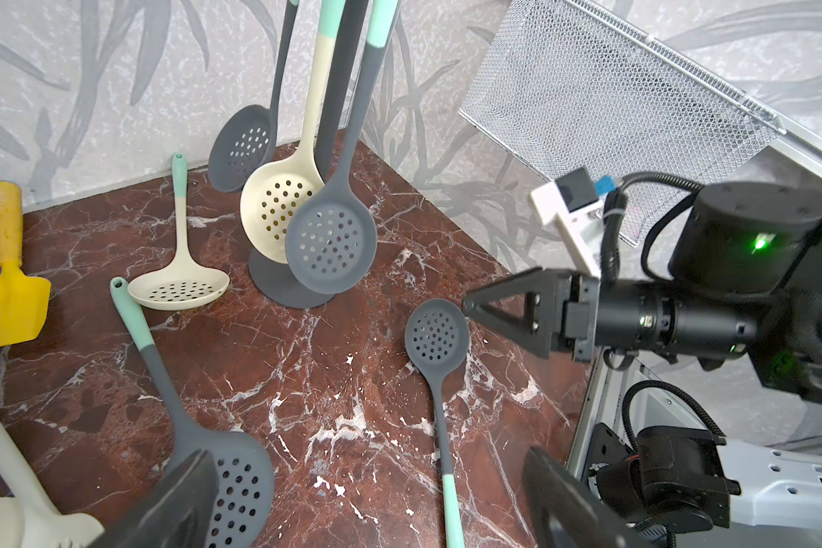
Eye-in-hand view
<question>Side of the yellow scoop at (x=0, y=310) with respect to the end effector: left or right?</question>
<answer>Left.</answer>
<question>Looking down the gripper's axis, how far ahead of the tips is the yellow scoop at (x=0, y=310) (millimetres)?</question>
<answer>Around 209 millimetres.</answer>
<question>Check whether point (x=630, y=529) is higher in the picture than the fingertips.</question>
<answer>No.</answer>
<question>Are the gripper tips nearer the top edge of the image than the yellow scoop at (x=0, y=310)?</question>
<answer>No.</answer>
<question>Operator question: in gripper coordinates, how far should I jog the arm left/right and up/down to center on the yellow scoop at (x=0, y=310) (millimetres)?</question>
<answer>Left 367 millimetres, down 77 millimetres.</answer>
